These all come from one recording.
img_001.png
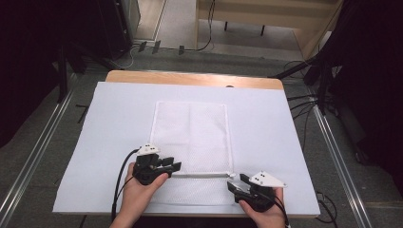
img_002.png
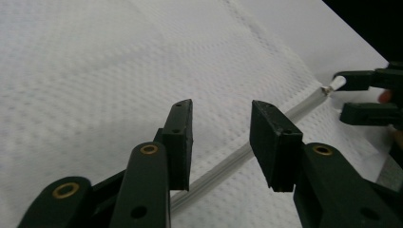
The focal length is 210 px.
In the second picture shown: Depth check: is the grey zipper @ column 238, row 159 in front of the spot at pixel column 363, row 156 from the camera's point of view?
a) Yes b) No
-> a)
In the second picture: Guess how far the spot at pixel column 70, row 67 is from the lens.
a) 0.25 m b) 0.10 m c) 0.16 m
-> c)
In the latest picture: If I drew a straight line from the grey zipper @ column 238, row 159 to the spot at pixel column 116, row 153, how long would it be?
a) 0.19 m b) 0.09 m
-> b)
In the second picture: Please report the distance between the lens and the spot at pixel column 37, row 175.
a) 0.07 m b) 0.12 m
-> b)
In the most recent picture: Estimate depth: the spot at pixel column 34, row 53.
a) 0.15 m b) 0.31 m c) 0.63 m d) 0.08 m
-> a)
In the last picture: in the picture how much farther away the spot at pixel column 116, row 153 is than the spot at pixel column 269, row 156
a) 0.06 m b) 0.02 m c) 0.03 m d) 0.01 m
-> a)
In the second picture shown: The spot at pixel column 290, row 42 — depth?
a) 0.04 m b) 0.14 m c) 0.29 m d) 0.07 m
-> c)
